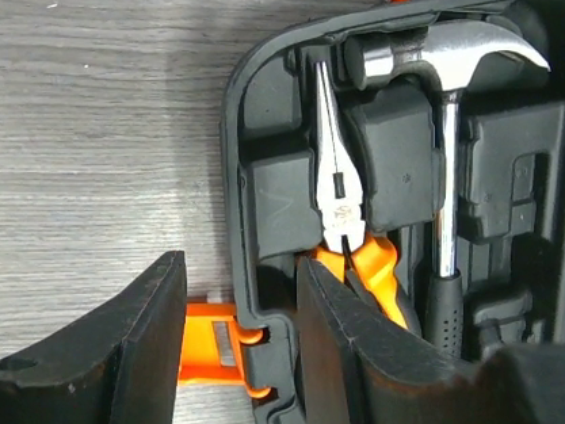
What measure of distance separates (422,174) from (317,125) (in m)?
0.044

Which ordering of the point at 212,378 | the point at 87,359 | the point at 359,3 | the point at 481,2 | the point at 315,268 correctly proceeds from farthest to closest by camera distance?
the point at 212,378, the point at 359,3, the point at 481,2, the point at 315,268, the point at 87,359

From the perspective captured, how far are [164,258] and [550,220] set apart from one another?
0.556 feet

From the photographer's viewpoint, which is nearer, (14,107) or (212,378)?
(14,107)

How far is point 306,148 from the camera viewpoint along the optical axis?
0.626 ft

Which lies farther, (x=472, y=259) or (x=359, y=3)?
(x=472, y=259)

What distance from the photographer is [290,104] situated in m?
0.200

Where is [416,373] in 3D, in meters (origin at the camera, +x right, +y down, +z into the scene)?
(0.017, 0.021, 0.070)

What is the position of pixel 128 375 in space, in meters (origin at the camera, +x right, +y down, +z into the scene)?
(-0.022, 0.024, 0.076)

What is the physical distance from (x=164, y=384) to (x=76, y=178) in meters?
0.111

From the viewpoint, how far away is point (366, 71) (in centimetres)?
18.2

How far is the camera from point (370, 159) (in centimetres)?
19.5

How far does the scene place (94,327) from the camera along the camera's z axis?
8.9 cm

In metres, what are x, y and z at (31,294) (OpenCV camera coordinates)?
(-0.101, 0.033, 0.208)

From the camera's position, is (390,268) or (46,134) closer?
(46,134)

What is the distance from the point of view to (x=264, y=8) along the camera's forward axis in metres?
0.190

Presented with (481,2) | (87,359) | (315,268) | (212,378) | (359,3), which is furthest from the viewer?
(212,378)

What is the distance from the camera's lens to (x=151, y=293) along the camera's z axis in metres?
0.109

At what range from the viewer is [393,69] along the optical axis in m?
0.186

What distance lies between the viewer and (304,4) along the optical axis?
194 millimetres

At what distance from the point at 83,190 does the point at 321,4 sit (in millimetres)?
113

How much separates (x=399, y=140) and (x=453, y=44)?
1.48 inches

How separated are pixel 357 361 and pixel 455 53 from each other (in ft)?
0.476
